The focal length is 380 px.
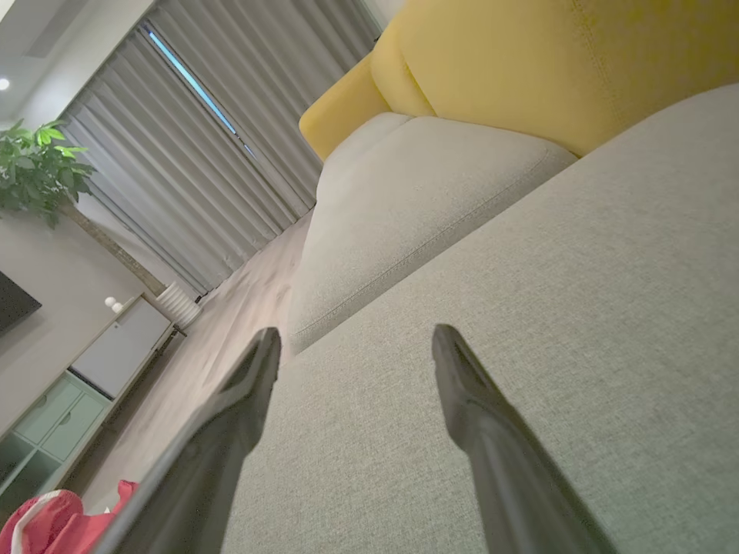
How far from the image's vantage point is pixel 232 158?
11.483 ft

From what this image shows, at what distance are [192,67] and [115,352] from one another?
2.413 m

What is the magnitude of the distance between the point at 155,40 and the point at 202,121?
68.7cm

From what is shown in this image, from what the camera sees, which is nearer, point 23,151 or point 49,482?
point 49,482

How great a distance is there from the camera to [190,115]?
10.967 ft

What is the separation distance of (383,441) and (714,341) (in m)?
0.186

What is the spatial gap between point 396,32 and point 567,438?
1.523 m

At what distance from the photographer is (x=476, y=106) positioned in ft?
3.014

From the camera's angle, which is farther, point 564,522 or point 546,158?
point 546,158

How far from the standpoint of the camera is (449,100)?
1.142 meters

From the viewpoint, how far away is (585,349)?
0.216m

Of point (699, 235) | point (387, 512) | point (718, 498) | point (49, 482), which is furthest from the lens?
point (49, 482)

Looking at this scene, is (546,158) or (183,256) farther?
(183,256)

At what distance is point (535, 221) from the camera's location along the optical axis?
361mm

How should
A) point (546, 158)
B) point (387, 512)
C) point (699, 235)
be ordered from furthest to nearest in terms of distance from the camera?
point (546, 158) → point (699, 235) → point (387, 512)

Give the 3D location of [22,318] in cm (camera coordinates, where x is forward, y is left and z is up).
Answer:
(220.8, 216.5, -25.6)

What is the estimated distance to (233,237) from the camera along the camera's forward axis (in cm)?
376.9

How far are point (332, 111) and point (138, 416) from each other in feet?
7.492

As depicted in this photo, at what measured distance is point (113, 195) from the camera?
353.9 cm

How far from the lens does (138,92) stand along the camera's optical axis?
3.252 metres

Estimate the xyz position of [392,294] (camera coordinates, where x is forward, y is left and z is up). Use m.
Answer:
(0.437, -0.027, -0.020)

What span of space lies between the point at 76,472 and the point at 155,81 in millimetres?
3061

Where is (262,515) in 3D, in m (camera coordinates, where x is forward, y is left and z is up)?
(0.264, 0.079, -0.177)
